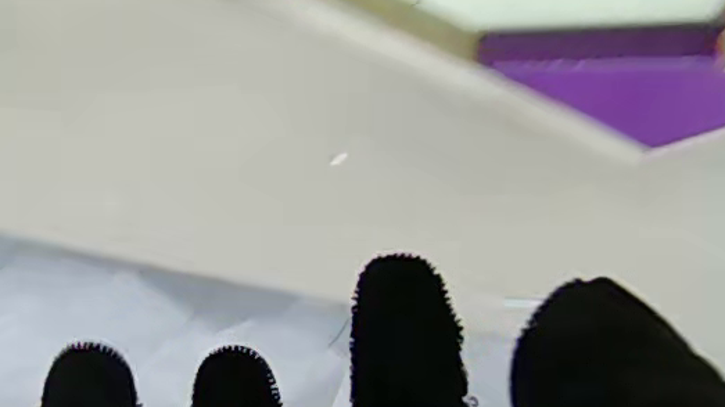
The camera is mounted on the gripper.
the surface at [402, 223] range from camera:
35.8cm
the surface at [180, 276] range from camera:
53.8cm
the surface at [112, 105] range from camera:
24.3cm
the surface at [628, 82] range from camera:
19.0cm
